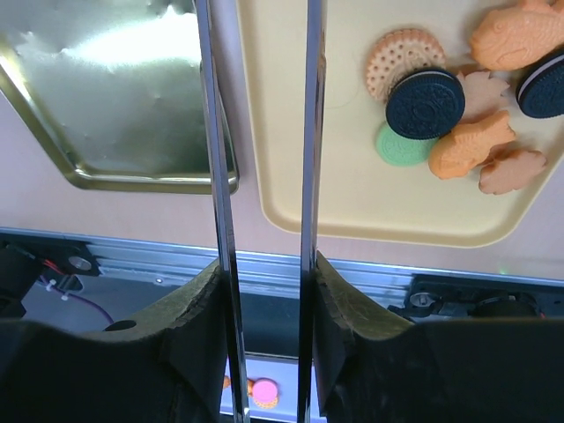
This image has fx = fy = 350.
Query: Which way should a virtual pan shift the view, left or right, so that the orange cookie located at column 402, row 52 drifts toward the centre?
Result: right
Query: If this photo were printed across a two-page spread, which page would the orange cookie located at column 402, row 52 be on, left or right?
Result: right
Query: If I poke the black cookie located at column 426, row 103 on its left side, will it slide toward the centre of the photo?
Result: no
